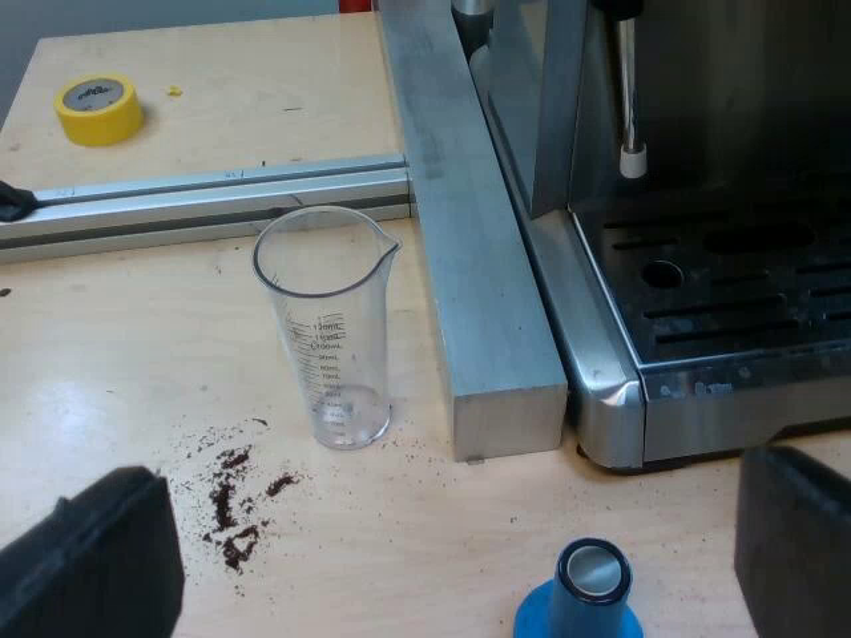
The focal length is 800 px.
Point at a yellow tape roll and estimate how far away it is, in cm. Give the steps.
Position in the image: (99, 109)
Opposite edges: (58, 121), (139, 101)
Size in pixels = √((139 - 58)² + (121 - 101)²) = 83 px
Physical size ≈ 5.7 cm
Distance = focal length × physical size / size in pixels = 800 × 5.7 / 83 = 54.9 cm
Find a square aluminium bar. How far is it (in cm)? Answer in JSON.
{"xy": [479, 266], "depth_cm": 40.8}
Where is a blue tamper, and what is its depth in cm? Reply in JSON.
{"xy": [585, 592], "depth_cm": 27.0}
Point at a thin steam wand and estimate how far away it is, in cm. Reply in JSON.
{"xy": [625, 93], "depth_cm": 37.5}
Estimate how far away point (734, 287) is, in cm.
38.4
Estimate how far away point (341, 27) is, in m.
0.685
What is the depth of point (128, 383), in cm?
43.1
